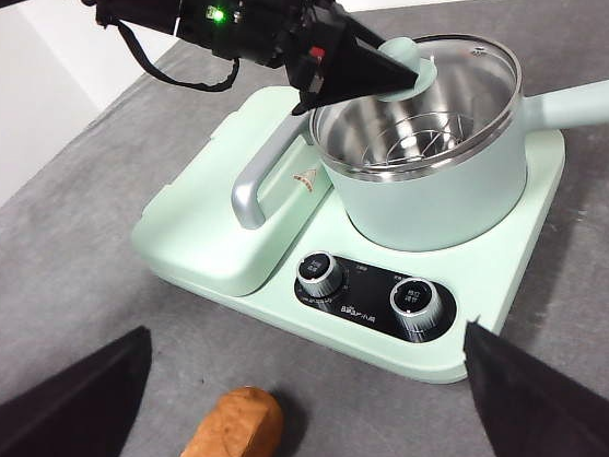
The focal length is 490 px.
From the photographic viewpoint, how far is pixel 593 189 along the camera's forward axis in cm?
43.0

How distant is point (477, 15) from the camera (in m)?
0.684

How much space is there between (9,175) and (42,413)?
1.536 meters

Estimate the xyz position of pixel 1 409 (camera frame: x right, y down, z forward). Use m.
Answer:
(-0.051, 0.031, 0.084)

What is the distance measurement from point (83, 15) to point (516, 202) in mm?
1141

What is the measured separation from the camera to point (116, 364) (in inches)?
4.07

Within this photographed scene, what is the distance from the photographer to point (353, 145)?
1.371 feet

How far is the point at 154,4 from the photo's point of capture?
295 millimetres

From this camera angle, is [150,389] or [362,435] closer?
[362,435]

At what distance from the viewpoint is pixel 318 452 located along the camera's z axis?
37.1 centimetres

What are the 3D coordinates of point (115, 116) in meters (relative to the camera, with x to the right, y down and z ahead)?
(-0.356, -0.212, 0.933)

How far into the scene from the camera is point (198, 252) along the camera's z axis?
43.8 centimetres

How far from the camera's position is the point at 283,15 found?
30.8 centimetres

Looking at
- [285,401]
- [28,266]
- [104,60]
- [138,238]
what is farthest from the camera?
[104,60]

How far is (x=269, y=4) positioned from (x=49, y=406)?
27.6 cm

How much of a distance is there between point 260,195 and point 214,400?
0.185 metres

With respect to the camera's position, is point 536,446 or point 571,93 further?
point 571,93

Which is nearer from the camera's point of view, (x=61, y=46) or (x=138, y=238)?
(x=138, y=238)

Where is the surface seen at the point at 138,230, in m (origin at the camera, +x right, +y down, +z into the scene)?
(-0.170, 0.002, 0.506)

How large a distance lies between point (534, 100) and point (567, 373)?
19.3 cm

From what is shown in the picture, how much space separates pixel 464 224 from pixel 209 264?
8.29 inches

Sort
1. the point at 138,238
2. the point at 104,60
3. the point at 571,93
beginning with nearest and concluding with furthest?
the point at 571,93 → the point at 138,238 → the point at 104,60

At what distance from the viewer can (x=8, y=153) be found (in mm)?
1365
